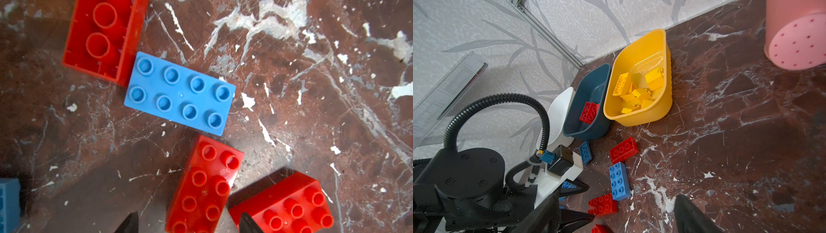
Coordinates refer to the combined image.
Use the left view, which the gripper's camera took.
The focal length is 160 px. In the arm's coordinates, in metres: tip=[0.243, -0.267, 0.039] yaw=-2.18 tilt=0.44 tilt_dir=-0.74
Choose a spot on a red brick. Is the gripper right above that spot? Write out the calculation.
Red brick: pixel (204, 190)
Where the gripper would land: (186, 213)
Offset right in the image: about 0.012 m
Offset up in the image: about 0.014 m
Image right, in the arm's axes = (cos(yaw), sin(yaw)) = (cos(-2.18), sin(-2.18)) = (-0.572, -0.820)
Image up, in the arm's axes = (-sin(yaw), cos(yaw)) = (0.820, -0.572)
Move = offset right * image right + offset up * image up = 0.012 * (-0.572, -0.820) + 0.014 * (0.820, -0.572) = (0.005, -0.018) m
New position = tip + move = (0.243, -0.267) + (0.005, -0.018) = (0.248, -0.285) m
Distance to move = sqrt(0.005^2 + (-0.018)^2) = 0.019 m
Lined up (within 0.02 m)? 0.019 < 0.02, so yes
